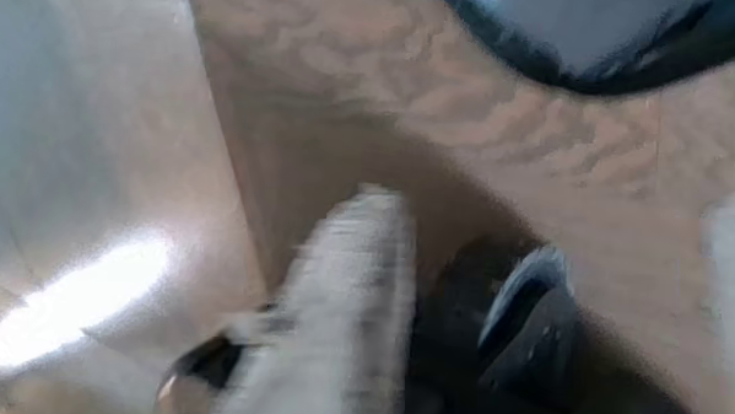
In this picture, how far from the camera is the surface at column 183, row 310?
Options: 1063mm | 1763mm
1063mm

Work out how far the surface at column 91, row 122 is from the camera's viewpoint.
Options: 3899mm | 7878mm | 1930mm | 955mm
955mm

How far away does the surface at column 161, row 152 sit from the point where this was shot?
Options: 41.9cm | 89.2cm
89.2cm

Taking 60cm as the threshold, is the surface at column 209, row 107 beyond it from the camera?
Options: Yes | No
Yes

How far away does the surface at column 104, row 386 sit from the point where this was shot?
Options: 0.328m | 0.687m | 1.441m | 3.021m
1.441m

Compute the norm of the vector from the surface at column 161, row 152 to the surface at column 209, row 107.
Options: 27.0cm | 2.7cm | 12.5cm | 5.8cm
12.5cm

